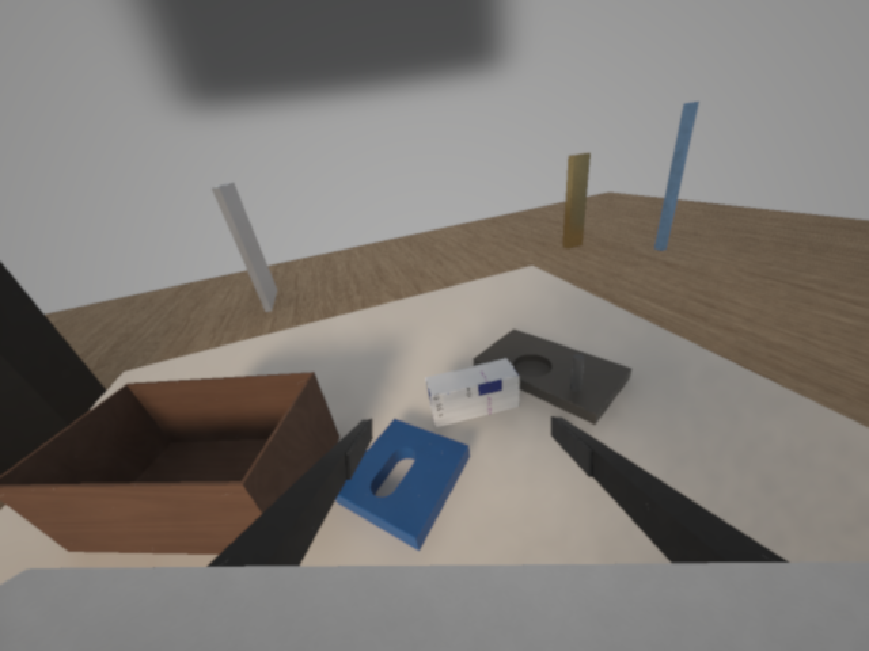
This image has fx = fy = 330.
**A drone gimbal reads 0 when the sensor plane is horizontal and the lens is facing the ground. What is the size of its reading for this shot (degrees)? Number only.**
61

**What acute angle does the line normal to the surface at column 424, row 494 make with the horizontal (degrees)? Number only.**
90

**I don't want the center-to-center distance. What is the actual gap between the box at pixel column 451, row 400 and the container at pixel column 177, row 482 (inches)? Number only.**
3

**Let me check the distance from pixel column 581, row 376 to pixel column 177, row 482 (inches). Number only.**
11

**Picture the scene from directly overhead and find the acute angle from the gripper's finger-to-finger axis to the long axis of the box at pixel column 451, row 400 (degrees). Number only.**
12

